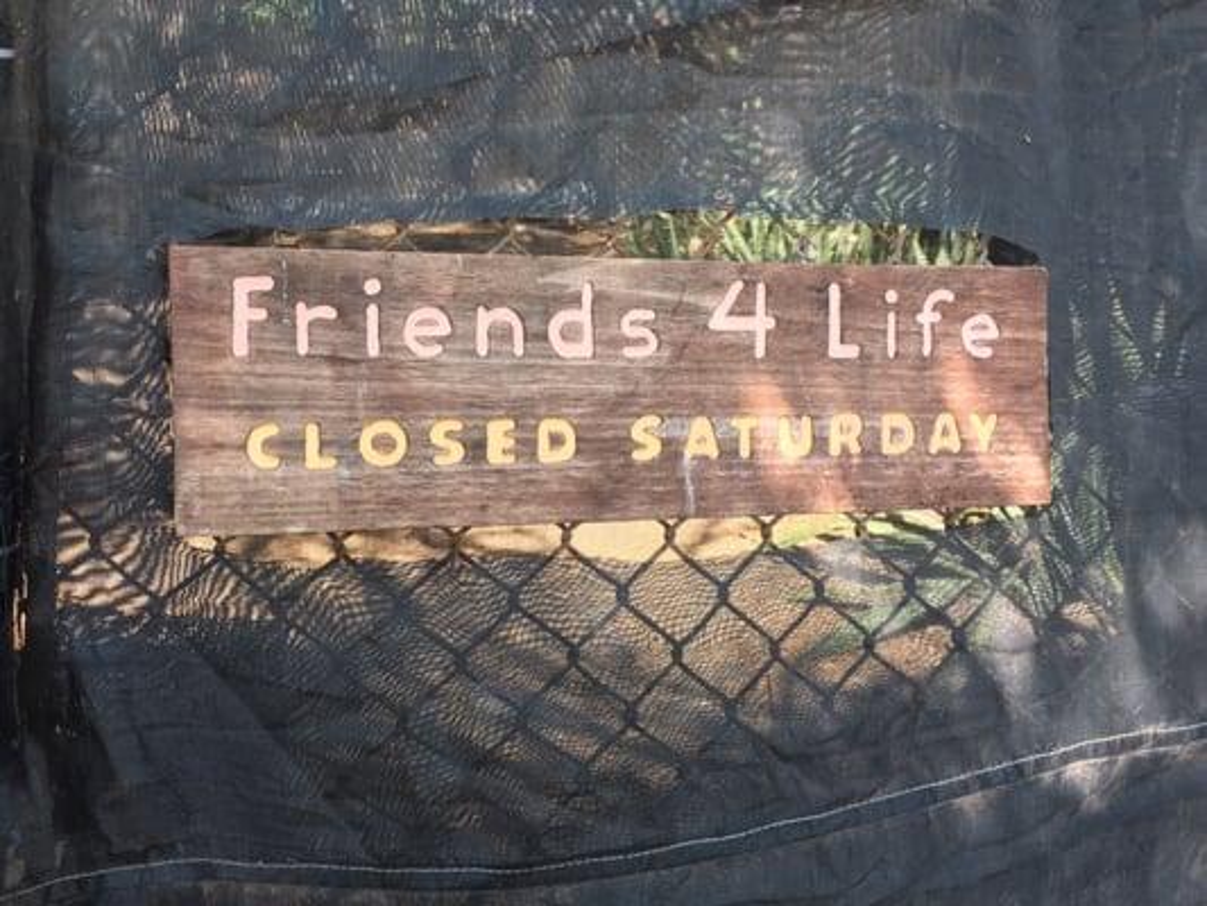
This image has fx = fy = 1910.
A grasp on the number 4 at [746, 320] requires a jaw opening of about 0.05 m.
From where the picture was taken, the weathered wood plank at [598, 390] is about 1.31 m away.
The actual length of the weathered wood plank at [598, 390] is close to 0.60 m.
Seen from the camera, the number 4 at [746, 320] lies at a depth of 1.34 m.
